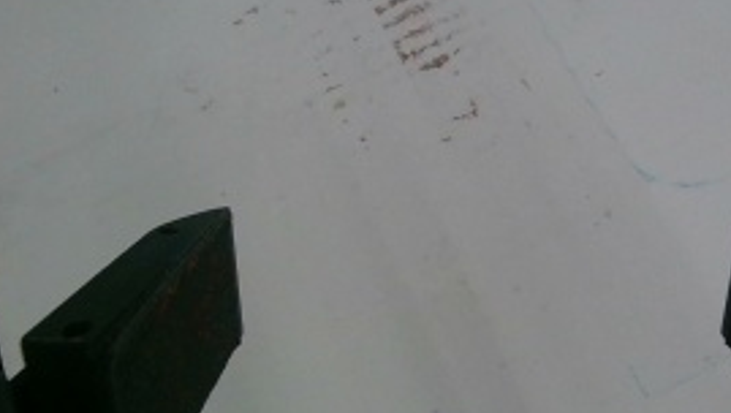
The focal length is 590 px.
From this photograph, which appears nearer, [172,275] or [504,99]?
[172,275]

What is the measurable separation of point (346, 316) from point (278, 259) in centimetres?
4.2

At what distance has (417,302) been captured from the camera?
0.269 m

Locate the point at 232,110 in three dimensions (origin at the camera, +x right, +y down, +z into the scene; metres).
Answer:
(-0.067, -0.049, 0.309)

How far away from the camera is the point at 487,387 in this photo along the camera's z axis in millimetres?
254

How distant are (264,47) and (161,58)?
55 mm

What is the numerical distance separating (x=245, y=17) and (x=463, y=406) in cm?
22.9

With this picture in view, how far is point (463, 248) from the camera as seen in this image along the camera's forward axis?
10.80 inches

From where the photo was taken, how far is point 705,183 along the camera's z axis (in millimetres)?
273

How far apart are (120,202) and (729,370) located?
29.3cm

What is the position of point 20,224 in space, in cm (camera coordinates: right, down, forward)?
(-16.4, 0.8, 30.0)

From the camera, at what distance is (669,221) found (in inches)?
10.58

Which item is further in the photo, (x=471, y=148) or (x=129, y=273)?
(x=471, y=148)

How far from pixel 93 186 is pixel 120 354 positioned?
261 millimetres

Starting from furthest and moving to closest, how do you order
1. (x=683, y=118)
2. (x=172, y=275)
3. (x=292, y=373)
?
(x=683, y=118) → (x=292, y=373) → (x=172, y=275)

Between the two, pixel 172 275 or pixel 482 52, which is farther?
pixel 482 52

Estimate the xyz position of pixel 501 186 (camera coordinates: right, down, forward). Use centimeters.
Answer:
(6.7, -1.0, 28.3)

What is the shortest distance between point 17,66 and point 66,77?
0.028m

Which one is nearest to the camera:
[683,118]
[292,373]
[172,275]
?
[172,275]

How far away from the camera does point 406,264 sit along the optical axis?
275mm

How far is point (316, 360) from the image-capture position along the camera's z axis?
0.265 m

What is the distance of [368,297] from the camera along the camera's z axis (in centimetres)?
27.2

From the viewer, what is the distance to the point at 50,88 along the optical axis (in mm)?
323
